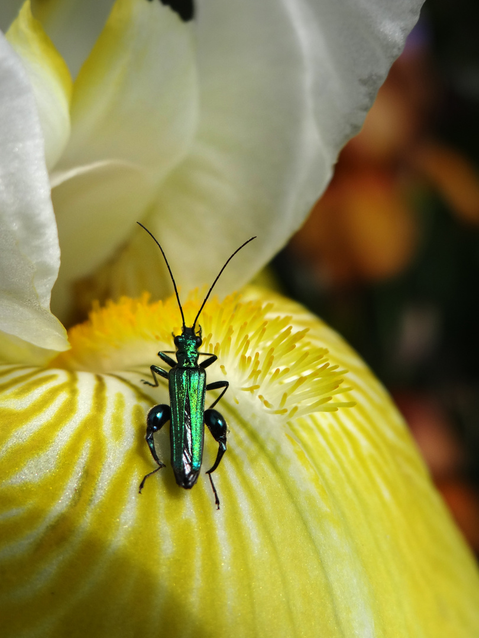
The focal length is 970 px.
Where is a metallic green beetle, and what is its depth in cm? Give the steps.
Location: (188, 400)
Edges: (152, 234), (188, 487)
Apparent span = √((188 − 152)² + (487 − 234)²) = 256 px
Real span ≈ 1.4 cm
Depth = focal length × real span / apparent span = 970 × 1.4 / 256 = 5.3 cm
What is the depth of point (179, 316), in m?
0.064
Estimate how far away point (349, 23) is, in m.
0.062
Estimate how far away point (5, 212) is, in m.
0.053
